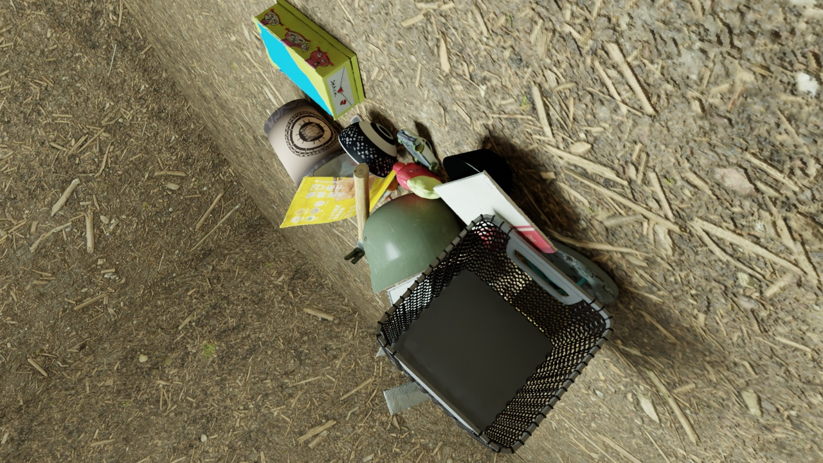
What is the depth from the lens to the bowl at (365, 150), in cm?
112.2
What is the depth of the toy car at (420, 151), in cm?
102.9
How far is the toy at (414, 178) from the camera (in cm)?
108.0
